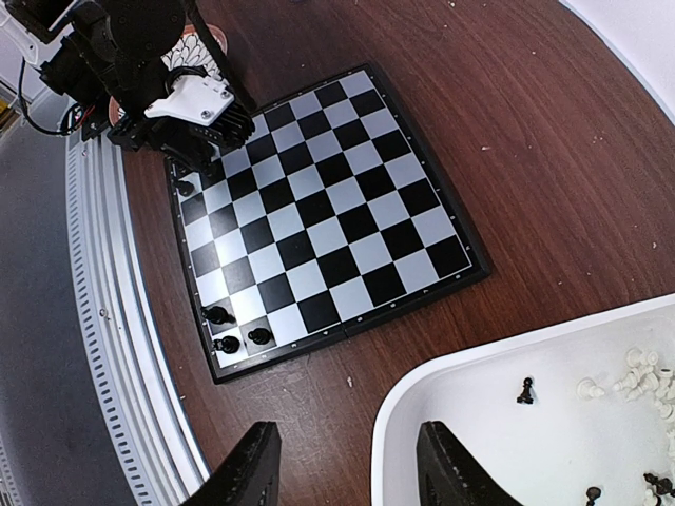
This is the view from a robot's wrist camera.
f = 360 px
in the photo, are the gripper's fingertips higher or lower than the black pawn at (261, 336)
Lower.
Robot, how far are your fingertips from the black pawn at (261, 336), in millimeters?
242 mm.
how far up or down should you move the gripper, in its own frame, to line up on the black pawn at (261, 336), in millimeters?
Down 115 mm.
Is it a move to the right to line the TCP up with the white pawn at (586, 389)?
Yes.
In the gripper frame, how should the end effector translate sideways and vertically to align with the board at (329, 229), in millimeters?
Left 15 mm / down 30 mm.
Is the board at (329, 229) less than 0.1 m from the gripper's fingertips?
No.
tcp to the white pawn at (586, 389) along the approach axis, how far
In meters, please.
0.130 m.
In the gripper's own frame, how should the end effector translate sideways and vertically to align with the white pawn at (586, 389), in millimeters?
Right 228 mm / down 140 mm.
